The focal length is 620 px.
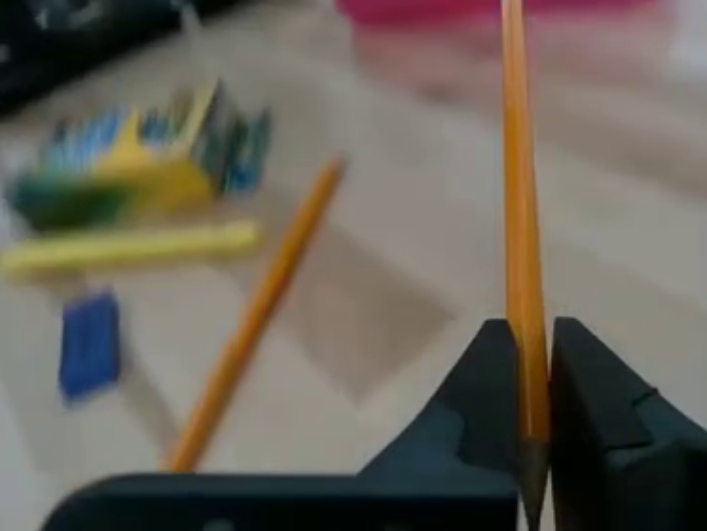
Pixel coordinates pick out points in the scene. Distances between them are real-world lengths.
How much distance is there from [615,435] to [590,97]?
25.4 centimetres

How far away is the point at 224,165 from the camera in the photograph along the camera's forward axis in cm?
31.9

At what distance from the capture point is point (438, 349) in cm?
20.3

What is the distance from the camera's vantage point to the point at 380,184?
11.05 inches

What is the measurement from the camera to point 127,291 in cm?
28.1

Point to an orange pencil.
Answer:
(520, 181)

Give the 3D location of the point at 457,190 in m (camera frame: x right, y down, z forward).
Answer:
(0.045, -0.032, 0.260)

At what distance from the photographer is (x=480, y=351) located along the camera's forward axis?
0.088 m

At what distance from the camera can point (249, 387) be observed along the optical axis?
21.9 centimetres

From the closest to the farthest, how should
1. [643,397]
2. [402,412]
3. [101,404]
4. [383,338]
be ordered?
[643,397] < [402,412] < [383,338] < [101,404]

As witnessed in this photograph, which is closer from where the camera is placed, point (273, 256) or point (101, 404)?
point (101, 404)

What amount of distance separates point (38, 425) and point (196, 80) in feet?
0.871

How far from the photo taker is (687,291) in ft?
0.608

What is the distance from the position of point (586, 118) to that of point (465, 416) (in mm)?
236

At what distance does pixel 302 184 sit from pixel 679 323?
18.3cm

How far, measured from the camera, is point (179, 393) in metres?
0.229

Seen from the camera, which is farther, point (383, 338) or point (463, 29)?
point (463, 29)

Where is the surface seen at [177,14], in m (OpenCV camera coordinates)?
(-0.139, -0.202, 0.506)
